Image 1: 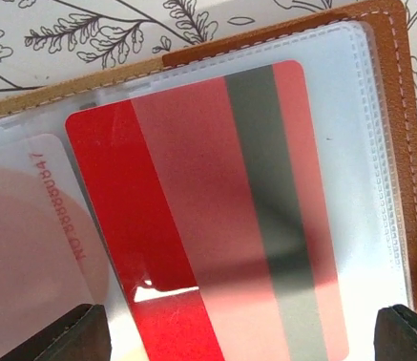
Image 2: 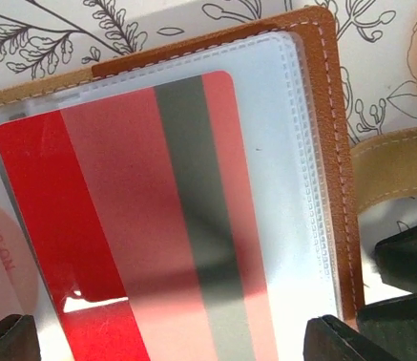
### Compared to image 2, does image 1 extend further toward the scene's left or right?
left

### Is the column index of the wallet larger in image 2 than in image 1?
no

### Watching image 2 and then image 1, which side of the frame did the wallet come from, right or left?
left

